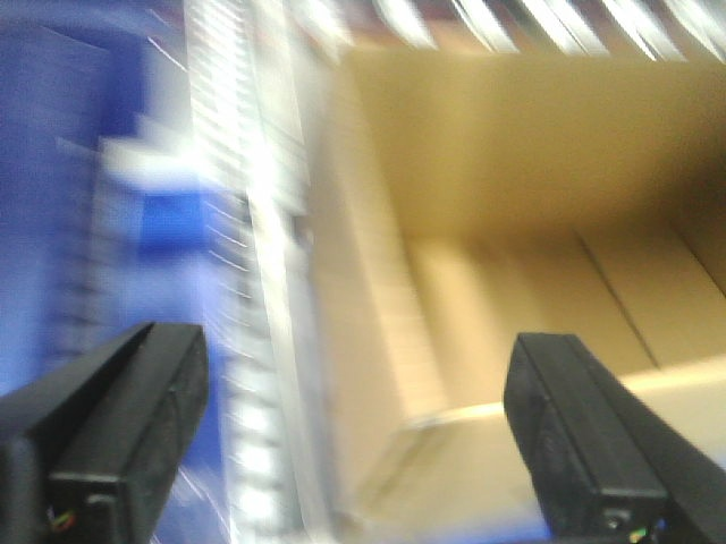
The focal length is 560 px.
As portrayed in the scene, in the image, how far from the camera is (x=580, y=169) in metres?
0.519

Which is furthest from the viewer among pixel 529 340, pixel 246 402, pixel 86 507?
pixel 246 402

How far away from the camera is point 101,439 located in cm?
8.0

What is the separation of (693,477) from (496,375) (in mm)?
414

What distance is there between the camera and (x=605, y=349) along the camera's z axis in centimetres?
50.3

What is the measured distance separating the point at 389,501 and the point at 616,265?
390 mm

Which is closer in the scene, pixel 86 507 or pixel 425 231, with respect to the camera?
pixel 86 507

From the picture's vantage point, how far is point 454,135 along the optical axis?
0.462 meters

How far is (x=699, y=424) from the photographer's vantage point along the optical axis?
27.6 centimetres

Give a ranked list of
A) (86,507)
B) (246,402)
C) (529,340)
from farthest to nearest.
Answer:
(246,402) > (529,340) > (86,507)

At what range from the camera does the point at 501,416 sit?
0.203 meters

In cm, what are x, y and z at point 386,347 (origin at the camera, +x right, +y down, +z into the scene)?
(1.6, 4.3, 24.0)

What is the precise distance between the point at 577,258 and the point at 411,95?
0.266 m

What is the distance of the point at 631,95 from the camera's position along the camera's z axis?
0.463 metres

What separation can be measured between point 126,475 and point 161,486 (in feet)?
0.060

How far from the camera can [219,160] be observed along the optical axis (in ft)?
2.022

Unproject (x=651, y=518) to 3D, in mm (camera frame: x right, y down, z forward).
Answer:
(40, 36, 74)

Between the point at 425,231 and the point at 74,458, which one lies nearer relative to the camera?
the point at 74,458

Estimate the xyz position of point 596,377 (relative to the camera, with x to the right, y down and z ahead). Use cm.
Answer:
(4.3, 2.3, 9.8)

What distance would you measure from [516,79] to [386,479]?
311 mm

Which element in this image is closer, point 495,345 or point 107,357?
point 107,357

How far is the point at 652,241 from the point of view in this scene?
0.588 meters
